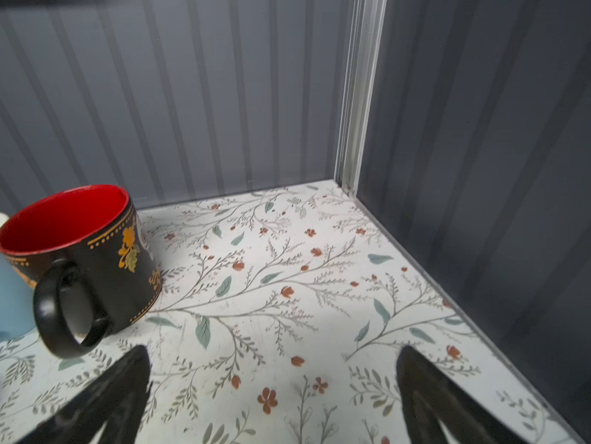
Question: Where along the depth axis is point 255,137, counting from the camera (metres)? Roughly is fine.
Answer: 0.44

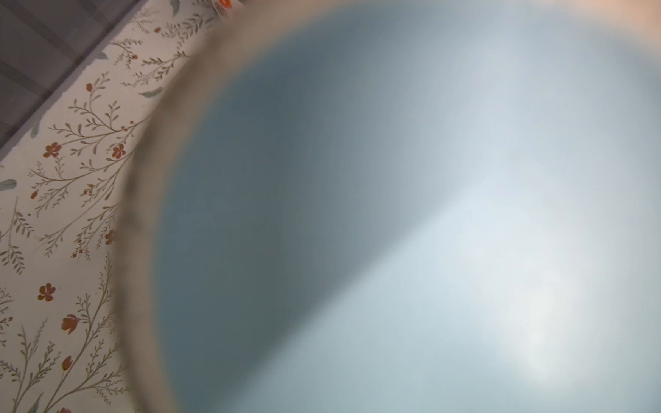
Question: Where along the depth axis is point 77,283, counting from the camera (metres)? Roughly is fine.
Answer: 0.26

